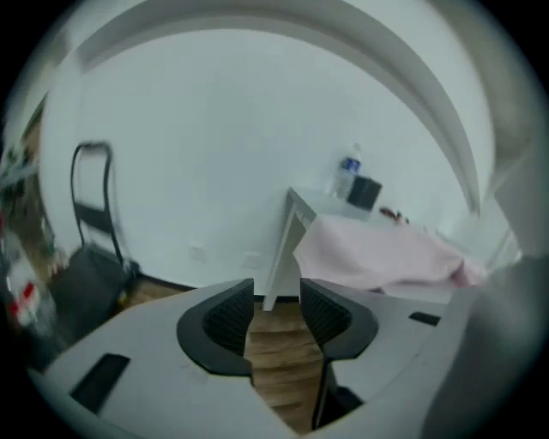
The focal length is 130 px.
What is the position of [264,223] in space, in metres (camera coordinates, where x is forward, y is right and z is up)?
(0.508, -0.048, -0.020)

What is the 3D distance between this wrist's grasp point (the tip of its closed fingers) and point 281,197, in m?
0.388

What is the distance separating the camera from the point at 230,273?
0.598 metres

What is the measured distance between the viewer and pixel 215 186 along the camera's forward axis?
437 mm

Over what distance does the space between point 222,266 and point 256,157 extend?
50.4 cm

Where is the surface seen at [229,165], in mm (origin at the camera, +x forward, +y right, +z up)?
(414, -163, 181)

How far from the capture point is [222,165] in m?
0.410

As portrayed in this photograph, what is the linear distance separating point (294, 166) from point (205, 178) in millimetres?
323

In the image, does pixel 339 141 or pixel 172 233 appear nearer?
pixel 339 141

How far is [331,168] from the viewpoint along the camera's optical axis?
0.450 m

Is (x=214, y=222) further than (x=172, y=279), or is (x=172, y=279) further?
(x=172, y=279)

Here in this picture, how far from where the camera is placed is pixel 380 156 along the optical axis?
439 mm

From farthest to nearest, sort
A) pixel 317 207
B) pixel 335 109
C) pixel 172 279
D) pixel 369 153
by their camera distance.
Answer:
pixel 172 279
pixel 369 153
pixel 335 109
pixel 317 207

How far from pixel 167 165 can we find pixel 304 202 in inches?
19.83

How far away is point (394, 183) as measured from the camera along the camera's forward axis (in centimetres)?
50.2

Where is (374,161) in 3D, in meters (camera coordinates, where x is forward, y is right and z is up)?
(0.449, 0.415, 0.241)

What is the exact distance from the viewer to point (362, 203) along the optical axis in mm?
441

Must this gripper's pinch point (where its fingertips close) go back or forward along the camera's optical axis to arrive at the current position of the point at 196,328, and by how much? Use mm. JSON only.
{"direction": "back", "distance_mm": 66}

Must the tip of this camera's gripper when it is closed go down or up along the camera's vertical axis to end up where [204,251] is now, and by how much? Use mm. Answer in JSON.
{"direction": "down", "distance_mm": 97}

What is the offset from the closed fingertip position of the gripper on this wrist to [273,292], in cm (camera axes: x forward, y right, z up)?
(52.4, -2.7, -34.5)

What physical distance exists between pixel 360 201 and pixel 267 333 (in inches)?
32.95

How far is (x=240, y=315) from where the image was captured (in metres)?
0.086

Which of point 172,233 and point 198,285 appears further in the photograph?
point 198,285

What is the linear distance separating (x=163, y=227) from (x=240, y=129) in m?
0.519

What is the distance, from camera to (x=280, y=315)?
0.687m

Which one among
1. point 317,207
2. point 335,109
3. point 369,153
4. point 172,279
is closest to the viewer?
point 317,207

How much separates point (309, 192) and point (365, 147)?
0.321 metres
